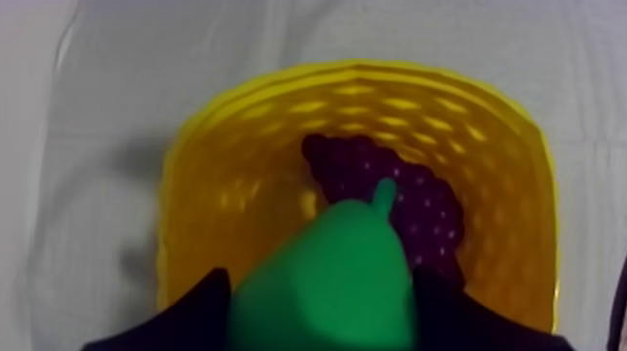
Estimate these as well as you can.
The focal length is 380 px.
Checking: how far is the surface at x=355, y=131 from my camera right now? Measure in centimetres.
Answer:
24.3cm
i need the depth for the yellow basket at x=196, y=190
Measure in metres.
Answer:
0.202m
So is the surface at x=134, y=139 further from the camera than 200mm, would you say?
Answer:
Yes
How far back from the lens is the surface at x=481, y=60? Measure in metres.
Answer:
0.277m
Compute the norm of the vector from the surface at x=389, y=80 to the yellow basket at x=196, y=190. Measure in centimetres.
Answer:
12.0cm
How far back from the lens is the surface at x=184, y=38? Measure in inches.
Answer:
12.3in
